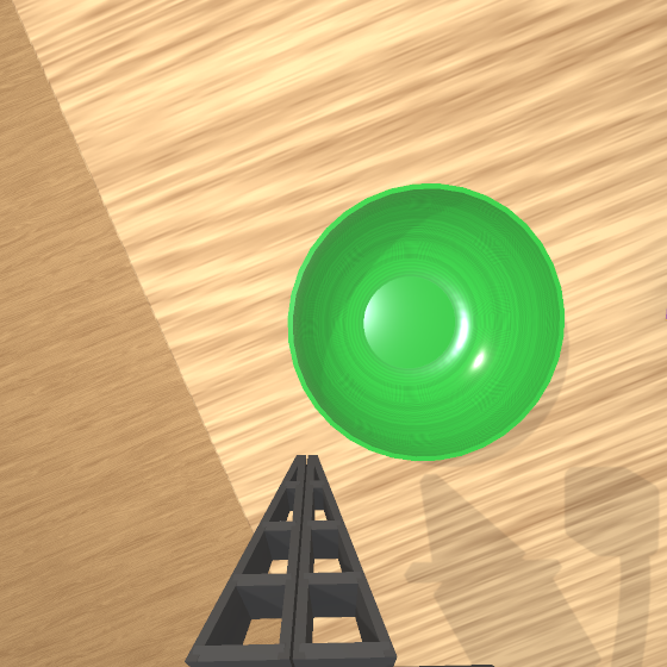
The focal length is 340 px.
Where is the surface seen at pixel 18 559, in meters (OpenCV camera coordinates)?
(-1.146, 0.821, 1.249)

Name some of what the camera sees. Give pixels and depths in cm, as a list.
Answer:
- bowl (425, 322): 24.6 cm

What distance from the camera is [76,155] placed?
3.728 ft

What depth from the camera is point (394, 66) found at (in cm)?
23.5

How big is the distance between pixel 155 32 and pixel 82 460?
141.7 centimetres

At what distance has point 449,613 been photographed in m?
0.270

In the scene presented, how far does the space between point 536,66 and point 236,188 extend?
224mm

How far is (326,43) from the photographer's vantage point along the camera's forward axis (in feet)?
0.766

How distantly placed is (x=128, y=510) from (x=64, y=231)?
0.999 meters

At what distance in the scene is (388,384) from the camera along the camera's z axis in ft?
0.813

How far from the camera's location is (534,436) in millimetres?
259

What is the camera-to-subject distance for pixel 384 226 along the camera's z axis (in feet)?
0.731

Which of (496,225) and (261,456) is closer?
(496,225)

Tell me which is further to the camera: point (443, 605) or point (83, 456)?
point (83, 456)

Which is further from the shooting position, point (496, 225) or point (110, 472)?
point (110, 472)

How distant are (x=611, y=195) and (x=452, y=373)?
0.170 meters

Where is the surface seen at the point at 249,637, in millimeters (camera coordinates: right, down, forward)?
(-316, 1143, 1290)

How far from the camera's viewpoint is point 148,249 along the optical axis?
0.243 metres
